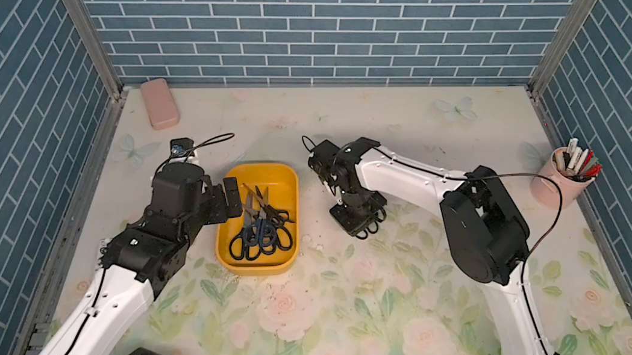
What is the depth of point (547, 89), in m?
1.25
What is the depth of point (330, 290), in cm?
87.9
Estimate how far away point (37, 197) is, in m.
0.92
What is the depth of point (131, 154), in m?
1.09
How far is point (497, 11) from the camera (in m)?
1.09
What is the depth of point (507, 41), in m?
1.16
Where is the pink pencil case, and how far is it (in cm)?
(161, 105), 116.9 cm
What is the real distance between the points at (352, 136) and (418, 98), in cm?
24.1
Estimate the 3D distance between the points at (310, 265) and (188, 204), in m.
0.39
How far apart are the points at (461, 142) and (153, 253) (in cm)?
82.6
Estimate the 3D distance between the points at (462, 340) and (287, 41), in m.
0.78
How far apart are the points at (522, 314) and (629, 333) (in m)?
0.42
